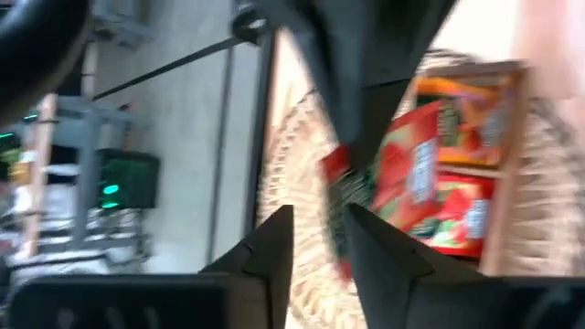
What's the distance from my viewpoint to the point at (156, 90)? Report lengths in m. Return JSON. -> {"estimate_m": 2.701}
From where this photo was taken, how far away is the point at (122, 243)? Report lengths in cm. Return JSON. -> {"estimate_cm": 258.8}
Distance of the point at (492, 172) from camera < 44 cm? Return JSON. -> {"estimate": true}
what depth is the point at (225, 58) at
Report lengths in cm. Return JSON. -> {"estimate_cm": 204.6}
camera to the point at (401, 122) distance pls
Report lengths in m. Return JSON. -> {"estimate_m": 0.128}
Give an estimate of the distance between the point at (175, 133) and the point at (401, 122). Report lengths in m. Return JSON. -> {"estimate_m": 2.497}
